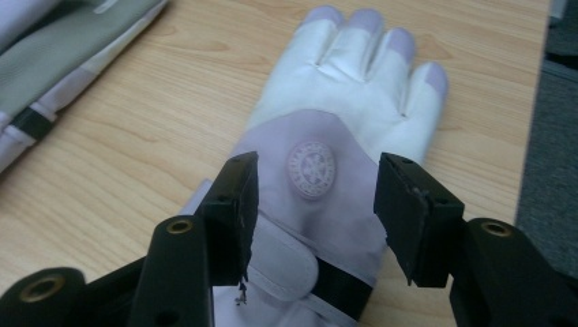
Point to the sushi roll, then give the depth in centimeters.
No sushi roll in view, so I can't say.

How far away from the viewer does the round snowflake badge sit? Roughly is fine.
~14 cm

